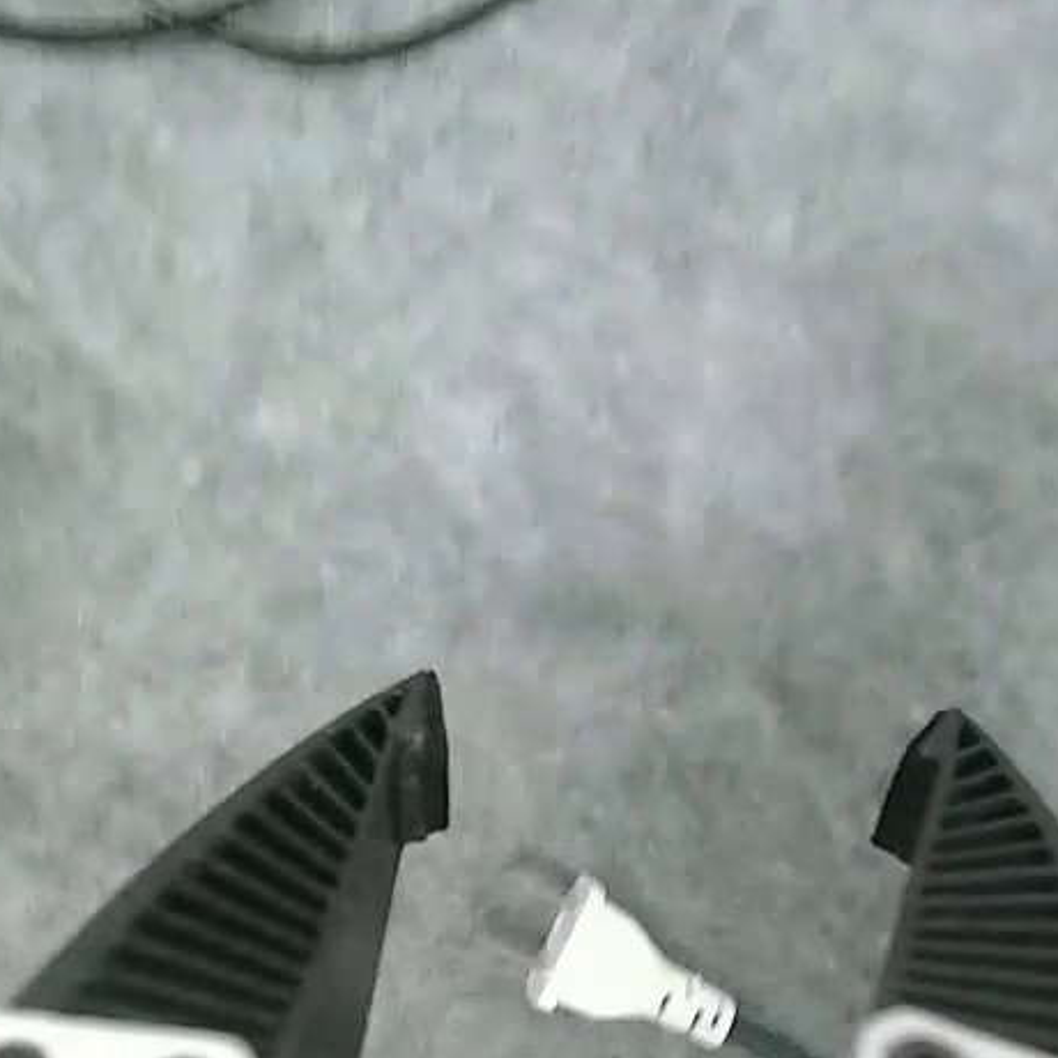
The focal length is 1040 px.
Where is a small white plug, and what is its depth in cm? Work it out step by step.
Pixel: (599, 969)
Endpoints: (549, 935), (728, 1030)
Apparent size = sqrt((728 - 549)**2 + (1030 - 935)**2) = 203 px
Real size ~ 4.2 cm
Depth = focal length * real size / apparent size = 1040 * 4.2 / 203 = 21.5 cm
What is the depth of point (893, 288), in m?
0.24
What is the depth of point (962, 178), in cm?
24.4
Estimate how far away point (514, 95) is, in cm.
23.3
